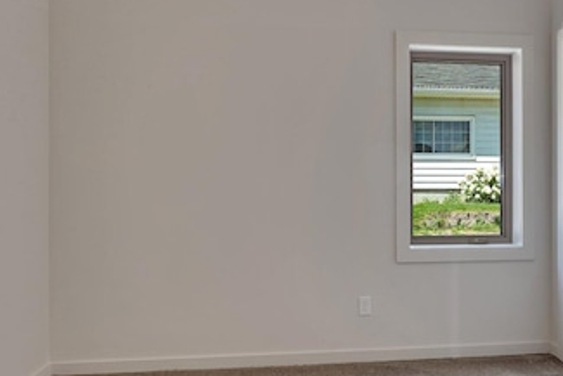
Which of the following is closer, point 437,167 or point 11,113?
point 11,113

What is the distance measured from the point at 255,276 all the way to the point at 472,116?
1.81 m

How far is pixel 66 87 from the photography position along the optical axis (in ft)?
12.1

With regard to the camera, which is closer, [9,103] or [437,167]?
[9,103]

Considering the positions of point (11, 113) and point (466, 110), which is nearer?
point (11, 113)

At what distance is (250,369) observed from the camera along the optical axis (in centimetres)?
366

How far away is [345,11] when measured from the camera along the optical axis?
3.70 metres

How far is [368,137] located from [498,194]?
104cm

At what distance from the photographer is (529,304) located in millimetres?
3767

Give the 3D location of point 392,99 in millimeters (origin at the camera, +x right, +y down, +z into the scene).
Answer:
(726, -574, 3719)

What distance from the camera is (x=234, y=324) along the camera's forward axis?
146 inches

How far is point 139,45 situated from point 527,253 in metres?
2.82

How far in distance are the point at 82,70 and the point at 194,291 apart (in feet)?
4.93

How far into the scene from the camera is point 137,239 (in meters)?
3.69

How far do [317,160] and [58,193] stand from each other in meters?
1.57

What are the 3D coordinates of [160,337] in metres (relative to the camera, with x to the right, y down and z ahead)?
(-0.72, 0.91, 3.71)

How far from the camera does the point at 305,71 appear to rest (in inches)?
146

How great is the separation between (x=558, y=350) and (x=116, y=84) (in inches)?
128

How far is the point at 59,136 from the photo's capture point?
3.68m

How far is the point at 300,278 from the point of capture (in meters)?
3.72

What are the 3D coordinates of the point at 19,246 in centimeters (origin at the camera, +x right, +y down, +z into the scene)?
(-136, 31, 330)
